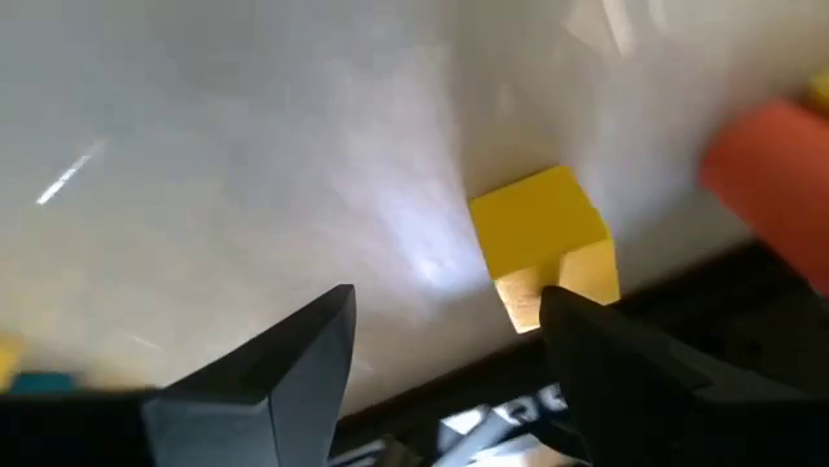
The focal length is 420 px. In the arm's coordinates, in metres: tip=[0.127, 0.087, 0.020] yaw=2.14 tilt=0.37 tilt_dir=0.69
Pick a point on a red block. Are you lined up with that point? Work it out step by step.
Red block: at (777, 143)
Spot straight below the gripper: (439, 228)
Offset right in the image ≈ 0.088 m
Offset up in the image ≈ 0.032 m
Image right, in the arm's axes = (cos(yaw), sin(yaw)) = (cos(2.14), sin(2.14)) = (-0.539, 0.842)
Image up, in the arm's axes = (-sin(yaw), cos(yaw)) = (-0.842, -0.539)
Move = offset right × image right + offset up × image up = 0.088 × (-0.539, 0.842) + 0.032 × (-0.842, -0.539) = (-0.074, 0.057) m
Target = tip + move = (0.127, 0.087) + (-0.074, 0.057) = (0.053, 0.144) m
Length of the move = √((-0.074)² + 0.057²) = 0.093 m
Lined up (within 0.02 m)? 0.093 ≥ 0.02, so no
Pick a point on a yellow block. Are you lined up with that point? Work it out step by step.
Yellow block: at (542, 244)
Spot straight below the gripper: (439, 228)
Offset right in the image ≈ 0.023 m
Offset up in the image ≈ 0.014 m (as if seen from straight overhead; perspective puts the point's pixel below the landing spot)
Image right, in the arm's axes = (cos(yaw), sin(yaw)) = (cos(2.14), sin(2.14)) = (-0.539, 0.842)
Image up, in the arm's axes = (-sin(yaw), cos(yaw)) = (-0.842, -0.539)
Move = offset right × image right + offset up × image up = 0.023 × (-0.539, 0.842) + 0.014 × (-0.842, -0.539) = (-0.024, 0.012) m
Target = tip + move = (0.127, 0.087) + (-0.024, 0.012) = (0.103, 0.099) m
Length of the move = √((-0.024)² + 0.012²) = 0.027 m
Lined up (within 0.02 m)? 0.027 ≥ 0.02, so no
